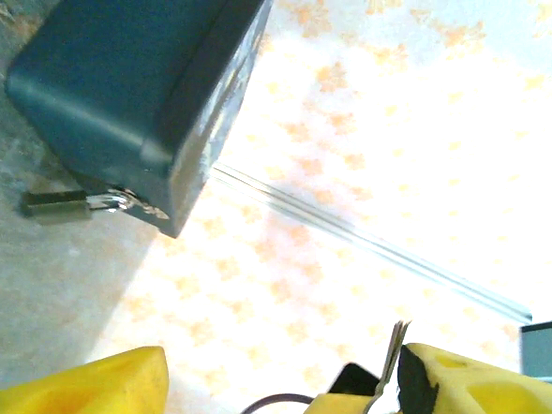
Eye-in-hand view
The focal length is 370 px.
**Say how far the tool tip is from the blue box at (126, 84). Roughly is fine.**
Estimated at 5 inches.

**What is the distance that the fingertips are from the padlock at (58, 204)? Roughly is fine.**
It's 7 inches.

